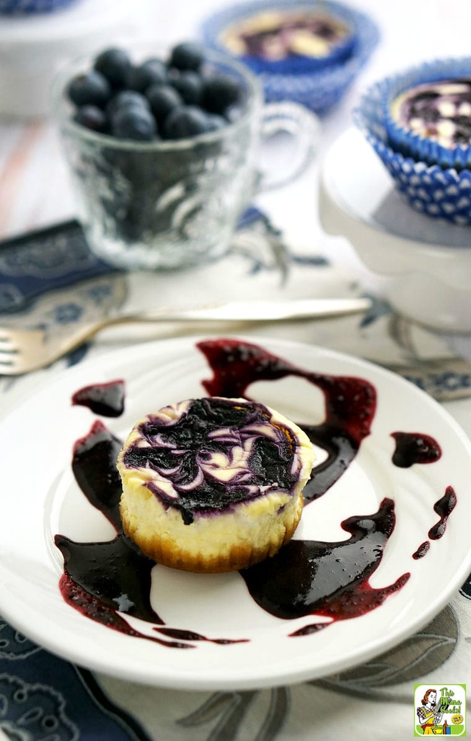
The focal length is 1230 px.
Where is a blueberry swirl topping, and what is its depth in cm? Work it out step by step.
Pixel: (213, 454)
Edges: (123, 456), (299, 452)
Span in the image = sqrt((299 - 123)**2 + (456 - 452)**2) = 176 px
Actual span ~ 5.8 cm
Distance from the camera = focal length * actual span / span in the image = 1230 * 5.8 / 176 = 40.5 cm
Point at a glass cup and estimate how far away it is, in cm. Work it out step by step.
Pixel: (177, 176)
Edges: (79, 209), (317, 127)
Span in the image = sqrt((317 - 79)**2 + (209 - 127)**2) = 252 px
Actual span ~ 10.8 cm
Distance from the camera = focal length * actual span / span in the image = 1230 * 10.8 / 252 = 52.7 cm
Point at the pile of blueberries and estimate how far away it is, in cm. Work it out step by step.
Pixel: (153, 96)
Edges: (68, 96), (240, 96)
Span in the image = 240 - 68 = 172 px
Actual span ~ 7.4 cm
Distance from the camera = focal length * actual span / span in the image = 1230 * 7.4 / 172 = 52.9 cm
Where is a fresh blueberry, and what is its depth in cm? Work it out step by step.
Pixel: (184, 122)
Edges: (163, 129), (206, 116)
Span in the image = sqrt((206 - 163)**2 + (129 - 116)**2) = 45 px
Actual span ~ 1.9 cm
Distance from the camera = focal length * actual span / span in the image = 1230 * 1.9 / 45 = 51.9 cm
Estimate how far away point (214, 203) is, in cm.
53.3
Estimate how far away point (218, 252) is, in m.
0.546
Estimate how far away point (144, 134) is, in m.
0.506
